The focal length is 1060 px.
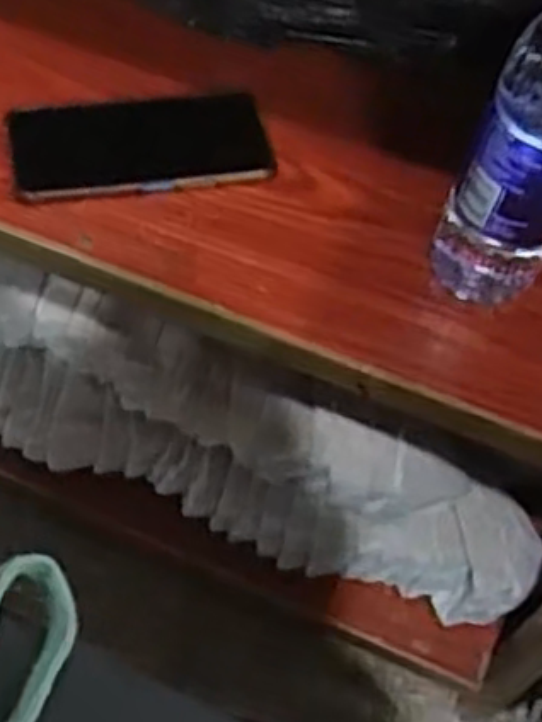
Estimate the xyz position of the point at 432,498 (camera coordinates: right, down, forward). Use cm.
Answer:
(11.8, 10.1, 81.3)

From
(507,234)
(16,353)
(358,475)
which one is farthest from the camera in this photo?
(16,353)

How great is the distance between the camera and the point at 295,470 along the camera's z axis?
816 mm

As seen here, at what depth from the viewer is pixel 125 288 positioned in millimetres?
616

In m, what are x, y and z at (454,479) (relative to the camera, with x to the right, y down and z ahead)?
(0.135, 0.087, 0.822)

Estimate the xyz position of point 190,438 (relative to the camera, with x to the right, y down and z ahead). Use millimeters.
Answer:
(-67, 62, 863)

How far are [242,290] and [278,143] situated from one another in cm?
12.1

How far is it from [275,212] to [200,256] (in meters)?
0.06

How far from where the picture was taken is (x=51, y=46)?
28.19 inches

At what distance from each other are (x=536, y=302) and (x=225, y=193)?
197 mm

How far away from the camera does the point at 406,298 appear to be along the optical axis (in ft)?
2.07

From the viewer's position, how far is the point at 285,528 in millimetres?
866

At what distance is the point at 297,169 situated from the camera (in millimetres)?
671

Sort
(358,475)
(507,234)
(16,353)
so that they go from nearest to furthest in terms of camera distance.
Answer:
(507,234) → (358,475) → (16,353)

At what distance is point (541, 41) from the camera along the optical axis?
1.728 feet

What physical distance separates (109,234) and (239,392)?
0.725 feet

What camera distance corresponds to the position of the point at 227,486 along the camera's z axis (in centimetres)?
88.0

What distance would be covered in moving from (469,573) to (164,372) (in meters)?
0.29

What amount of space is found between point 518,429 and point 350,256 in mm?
141

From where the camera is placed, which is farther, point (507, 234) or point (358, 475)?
point (358, 475)

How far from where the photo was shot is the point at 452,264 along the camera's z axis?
25.14 inches
